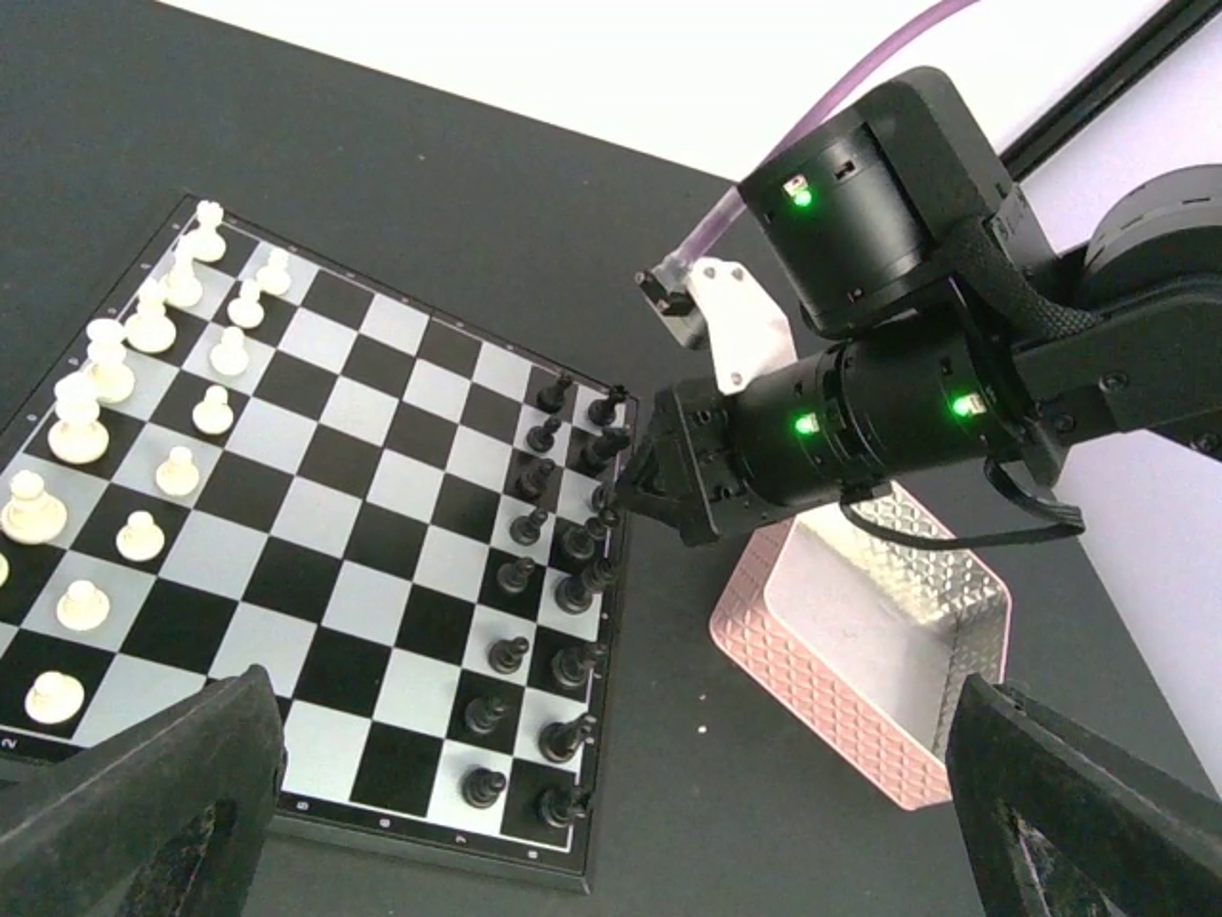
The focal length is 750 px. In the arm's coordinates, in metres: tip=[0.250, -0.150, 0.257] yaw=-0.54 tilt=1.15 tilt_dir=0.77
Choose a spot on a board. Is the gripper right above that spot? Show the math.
Board: at (337, 545)
Spot straight below the gripper: (280, 900)
Offset right in the image ≈ -0.014 m (as if seen from straight overhead; perspective puts the point's pixel right of the landing spot)
Offset up in the image ≈ 0.136 m
Image right, in the arm's axes = (cos(yaw), sin(yaw)) = (cos(-0.54), sin(-0.54)) = (0.858, -0.514)
Image up, in the arm's axes = (-sin(yaw), cos(yaw)) = (0.514, 0.858)
Move = offset right × image right + offset up × image up = -0.014 × (0.858, -0.514) + 0.136 × (0.514, 0.858) = (0.058, 0.124) m
Goal = tip + move = (0.250, -0.150) + (0.058, 0.124) = (0.308, -0.026) m
Distance to move = √(0.058² + 0.124²) = 0.137 m
Lined up (within 0.02 m)? 0.137 ≥ 0.02, so no
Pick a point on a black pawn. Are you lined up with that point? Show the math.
Black pawn: at (562, 740)
Spot straight below the gripper: (280, 900)
Offset right in the image ≈ 0.098 m
Offset up in the image ≈ 0.067 m
Image right, in the arm's axes = (cos(yaw), sin(yaw)) = (cos(-0.54), sin(-0.54)) = (0.858, -0.514)
Image up, in the arm's axes = (-sin(yaw), cos(yaw)) = (0.514, 0.858)
Move = offset right × image right + offset up × image up = 0.098 × (0.858, -0.514) + 0.067 × (0.514, 0.858) = (0.119, 0.007) m
Goal = tip + move = (0.250, -0.150) + (0.119, 0.007) = (0.369, -0.143) m
Distance to move = √(0.119² + 0.007²) = 0.119 m
Lined up (within 0.02 m)? 0.119 ≥ 0.02, so no
